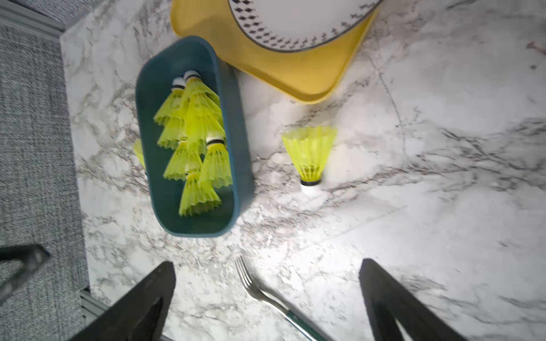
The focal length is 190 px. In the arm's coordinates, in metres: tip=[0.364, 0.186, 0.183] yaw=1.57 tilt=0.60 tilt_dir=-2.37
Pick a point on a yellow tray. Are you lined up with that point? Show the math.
Yellow tray: pixel (306, 74)
Going straight down, the gripper lands at: (323, 202)
Error right in the picture ≈ -0.023 m
Error up in the picture ≈ 0.153 m
Picture right, in the arm's axes = (cos(yaw), sin(yaw)) = (cos(1.57), sin(1.57)) = (0.001, 1.000)
Picture up, in the arm's axes = (-sin(yaw), cos(yaw)) = (-1.000, 0.001)
Move = error right × picture right + error up × picture up = -0.023 × (0.001, 1.000) + 0.153 × (-1.000, 0.001) = (-0.153, -0.023) m
New position = tip + move = (0.364, 0.186) + (-0.153, -0.023) = (0.211, 0.163) m
Distance to move = √((-0.153)² + (-0.023)²) = 0.155 m
Lined up (within 0.02 m)? 0.155 ≥ 0.02, so no
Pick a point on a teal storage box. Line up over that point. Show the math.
Teal storage box: pixel (190, 54)
Going straight down, the gripper lands at: (323, 202)
Error right in the picture ≈ -0.178 m
Error up in the picture ≈ 0.188 m
Picture right, in the arm's axes = (cos(yaw), sin(yaw)) = (cos(1.57), sin(1.57)) = (0.001, 1.000)
Picture up, in the arm's axes = (-sin(yaw), cos(yaw)) = (-1.000, 0.001)
Move = error right × picture right + error up × picture up = -0.178 × (0.001, 1.000) + 0.188 × (-1.000, 0.001) = (-0.188, -0.178) m
New position = tip + move = (0.364, 0.186) + (-0.188, -0.178) = (0.176, 0.008) m
Distance to move = √((-0.188)² + (-0.178)²) = 0.259 m
Already lined up (within 0.02 m)? 0.259 ≥ 0.02, so no
